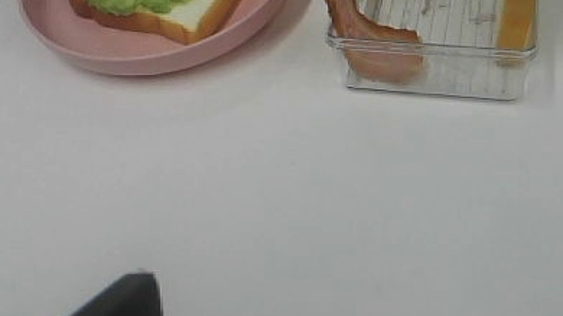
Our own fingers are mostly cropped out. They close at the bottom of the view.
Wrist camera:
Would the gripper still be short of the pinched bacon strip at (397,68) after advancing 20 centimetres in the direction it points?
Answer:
yes
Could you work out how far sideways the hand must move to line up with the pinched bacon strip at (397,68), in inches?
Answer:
0.7 inches to the right, approximately.
